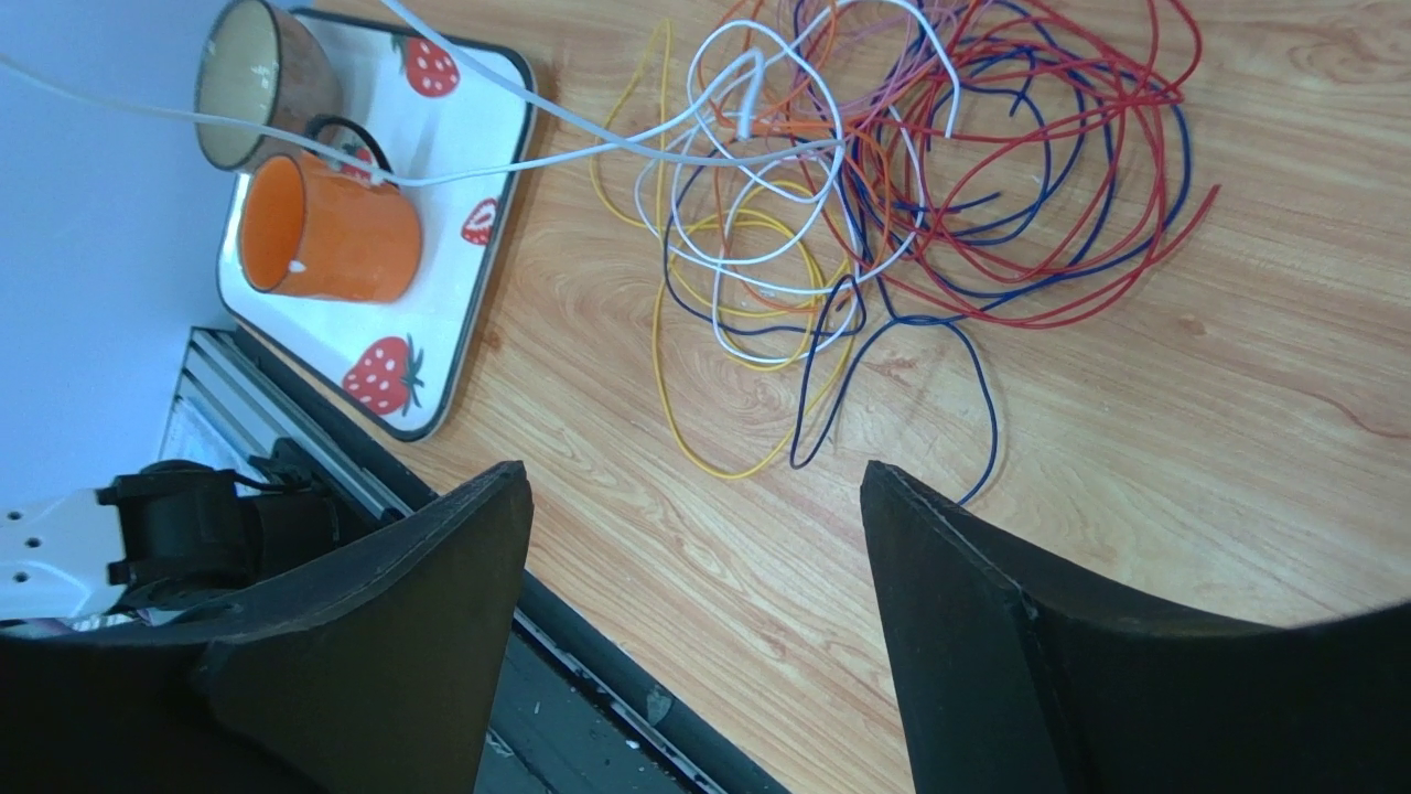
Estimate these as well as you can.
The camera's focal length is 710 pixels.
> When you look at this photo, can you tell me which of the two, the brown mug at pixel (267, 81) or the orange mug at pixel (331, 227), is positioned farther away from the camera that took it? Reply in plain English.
Probably the brown mug.
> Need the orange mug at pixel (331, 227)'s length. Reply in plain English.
I'd put the orange mug at pixel (331, 227) at 0.117 m.
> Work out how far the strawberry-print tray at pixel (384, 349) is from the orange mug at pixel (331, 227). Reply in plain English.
Best guess: 0.106 m.
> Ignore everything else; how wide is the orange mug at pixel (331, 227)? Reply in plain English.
I'd put it at 0.081 m.
